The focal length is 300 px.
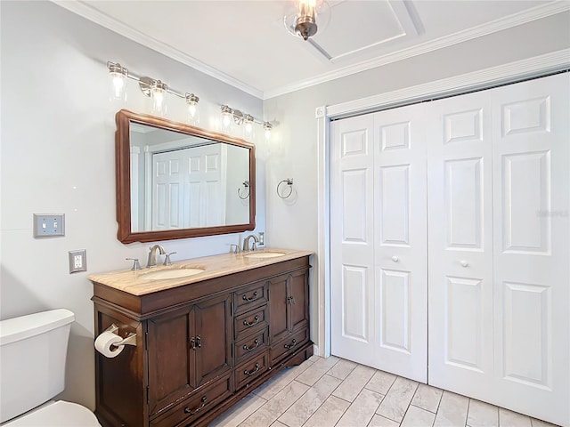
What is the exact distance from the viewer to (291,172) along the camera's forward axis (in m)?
2.84

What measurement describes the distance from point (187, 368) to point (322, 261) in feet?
4.48

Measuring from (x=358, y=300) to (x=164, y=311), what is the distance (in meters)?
1.58

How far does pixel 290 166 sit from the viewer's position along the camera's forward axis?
285cm

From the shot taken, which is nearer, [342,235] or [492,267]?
[492,267]

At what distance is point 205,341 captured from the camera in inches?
69.9

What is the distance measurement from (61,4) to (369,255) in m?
2.55

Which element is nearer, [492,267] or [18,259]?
[18,259]

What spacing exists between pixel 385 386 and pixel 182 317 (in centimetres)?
156

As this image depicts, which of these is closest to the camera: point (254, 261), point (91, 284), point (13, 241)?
point (13, 241)

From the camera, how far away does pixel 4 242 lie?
1.47 m

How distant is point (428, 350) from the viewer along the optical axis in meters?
2.20

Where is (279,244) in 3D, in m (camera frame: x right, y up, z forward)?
(-0.06, -0.30, 2.94)

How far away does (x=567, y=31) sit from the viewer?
174cm

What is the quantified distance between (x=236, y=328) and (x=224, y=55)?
198 cm

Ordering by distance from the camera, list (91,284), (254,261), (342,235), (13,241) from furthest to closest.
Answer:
1. (342,235)
2. (254,261)
3. (91,284)
4. (13,241)

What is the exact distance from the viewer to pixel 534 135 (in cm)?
183

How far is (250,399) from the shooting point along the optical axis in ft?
6.74

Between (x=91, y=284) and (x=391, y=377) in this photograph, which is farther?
(x=391, y=377)

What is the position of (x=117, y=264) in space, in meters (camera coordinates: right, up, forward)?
(-1.05, -0.32, 1.89)

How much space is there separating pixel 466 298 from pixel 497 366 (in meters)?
0.45

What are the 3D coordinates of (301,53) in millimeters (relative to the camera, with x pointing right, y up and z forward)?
(123, 1196, 2262)

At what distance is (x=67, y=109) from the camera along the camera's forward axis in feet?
5.52
